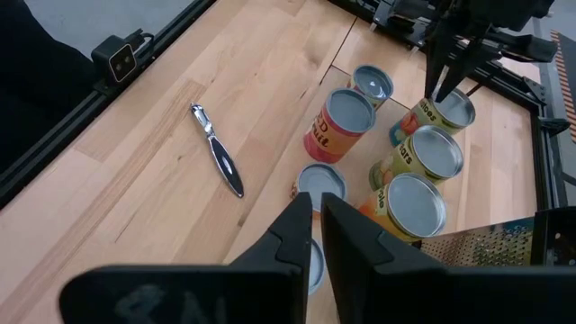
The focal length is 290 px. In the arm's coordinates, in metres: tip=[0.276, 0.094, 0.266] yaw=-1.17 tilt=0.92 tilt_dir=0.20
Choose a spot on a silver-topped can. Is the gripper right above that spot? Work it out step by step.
Silver-topped can: pixel (451, 113)
Where the gripper would land: (234, 294)
Offset right in the picture ≈ 0.236 m
Offset up in the picture ≈ 0.199 m
Picture right, in the arm's axes = (cos(yaw), sin(yaw)) = (cos(-1.17), sin(-1.17)) = (0.390, -0.921)
Picture up, in the arm's axes = (-sin(yaw), cos(yaw)) = (0.921, 0.390)
Move = offset right × picture right + offset up × picture up = 0.236 × (0.390, -0.921) + 0.199 × (0.921, 0.390) = (0.275, -0.140) m
Goal = tip + move = (0.276, 0.094) + (0.275, -0.140) = (0.551, -0.046) m
Distance to move = √(0.275² + (-0.140)²) = 0.309 m
Lined up (within 0.02 m)? 0.309 ≥ 0.02, so no
